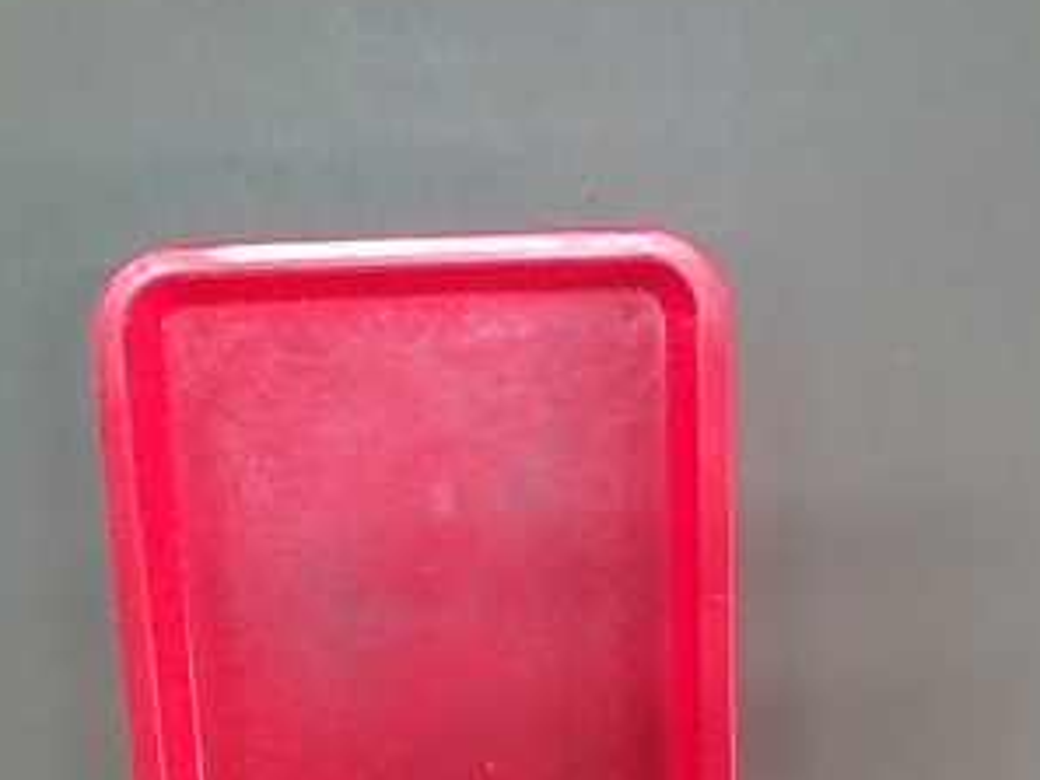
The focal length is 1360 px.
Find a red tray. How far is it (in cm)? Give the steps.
Position in the image: (421, 477)
Edges: (122, 622), (731, 602)
Apparent size = √((731 - 122)² + (622 - 602)²) = 609 px
Actual size ≈ 26.3 cm
Depth = focal length × actual size / apparent size = 1360 × 26.3 / 609 = 58.7 cm
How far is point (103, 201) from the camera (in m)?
0.579
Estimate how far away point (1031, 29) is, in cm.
57.1
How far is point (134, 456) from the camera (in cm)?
57.2
